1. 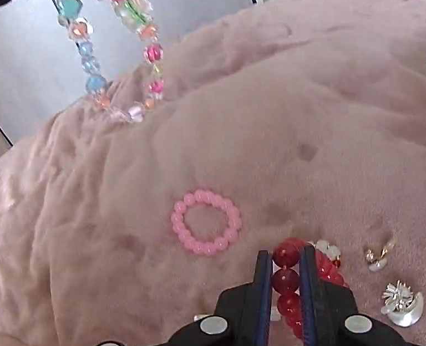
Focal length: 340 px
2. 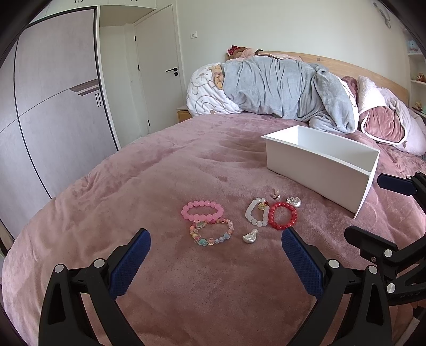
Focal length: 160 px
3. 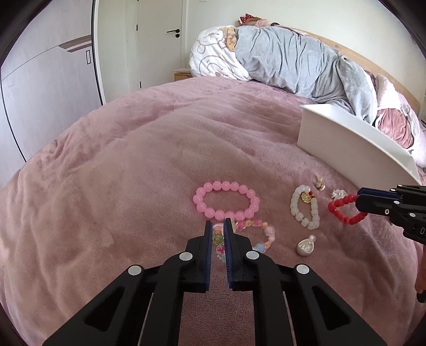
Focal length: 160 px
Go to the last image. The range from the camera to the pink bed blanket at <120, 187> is 7.6 in.
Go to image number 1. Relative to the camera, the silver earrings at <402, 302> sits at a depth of 7.3 in.
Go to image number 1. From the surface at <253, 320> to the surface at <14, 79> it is 76.5 in.
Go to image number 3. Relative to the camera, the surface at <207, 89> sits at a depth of 20.8 in.
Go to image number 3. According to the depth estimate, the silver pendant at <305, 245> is 6.0 in from the camera.
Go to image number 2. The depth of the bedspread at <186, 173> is 17.0 in.
